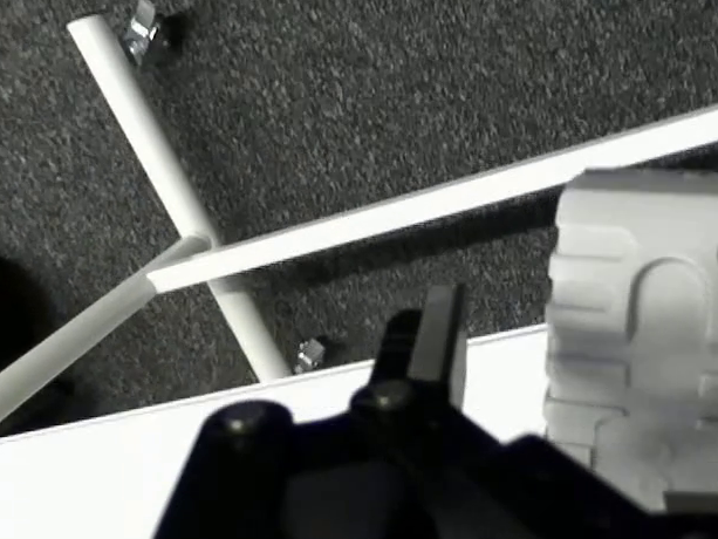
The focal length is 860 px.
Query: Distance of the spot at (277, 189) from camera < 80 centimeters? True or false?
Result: False.
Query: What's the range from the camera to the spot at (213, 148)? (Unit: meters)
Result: 1.06 meters.
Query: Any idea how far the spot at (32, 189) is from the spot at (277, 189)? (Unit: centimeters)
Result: 35 centimeters.
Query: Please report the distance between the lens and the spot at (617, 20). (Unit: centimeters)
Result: 82 centimeters.
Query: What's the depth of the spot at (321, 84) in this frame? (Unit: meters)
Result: 0.97 meters.
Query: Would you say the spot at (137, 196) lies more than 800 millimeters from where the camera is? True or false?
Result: True.
